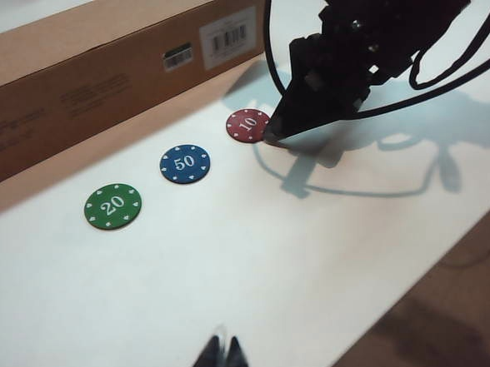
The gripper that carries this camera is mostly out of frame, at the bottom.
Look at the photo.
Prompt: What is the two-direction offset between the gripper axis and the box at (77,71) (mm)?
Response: The in-plane displacement from the gripper axis to the box at (77,71) amounts to 121 mm to the left and 29 mm up.

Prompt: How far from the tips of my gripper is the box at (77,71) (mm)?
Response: The distance from the fingertips to the box at (77,71) is 246 mm.

